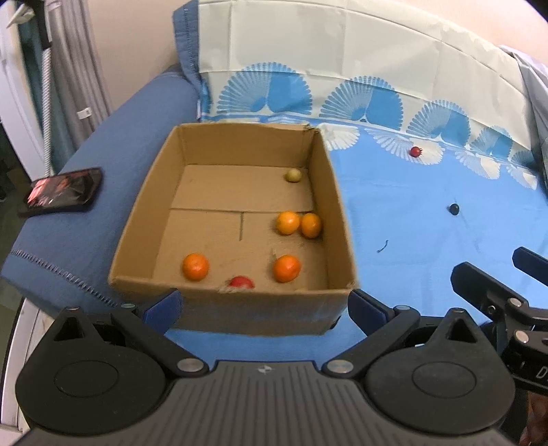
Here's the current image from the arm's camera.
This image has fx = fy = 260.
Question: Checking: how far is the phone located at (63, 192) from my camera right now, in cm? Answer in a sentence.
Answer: From where the picture was taken, the phone located at (63, 192) is about 27.4 centimeters away.

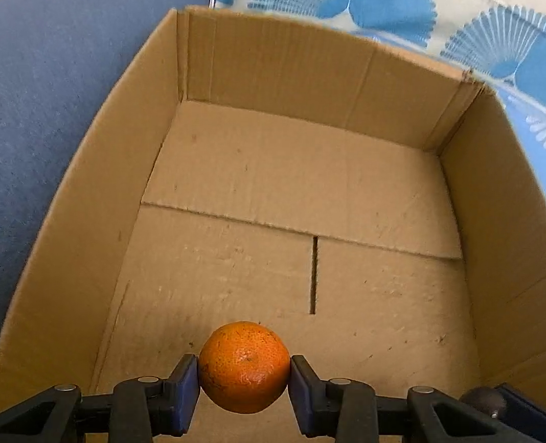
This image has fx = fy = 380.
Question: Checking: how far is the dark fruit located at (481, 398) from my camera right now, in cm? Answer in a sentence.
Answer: From where the picture was taken, the dark fruit located at (481, 398) is about 14.0 centimeters away.

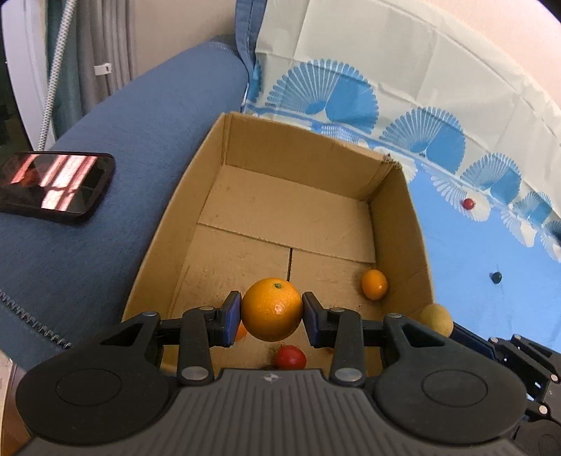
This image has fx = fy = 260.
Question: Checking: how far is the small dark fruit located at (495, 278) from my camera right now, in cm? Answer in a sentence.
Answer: From where the picture was taken, the small dark fruit located at (495, 278) is about 42.9 centimeters away.

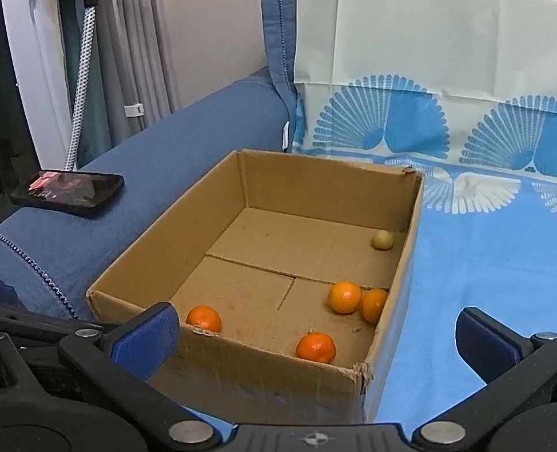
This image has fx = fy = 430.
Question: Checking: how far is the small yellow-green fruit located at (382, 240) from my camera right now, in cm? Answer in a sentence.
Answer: From where the picture was taken, the small yellow-green fruit located at (382, 240) is about 57.3 centimeters away.

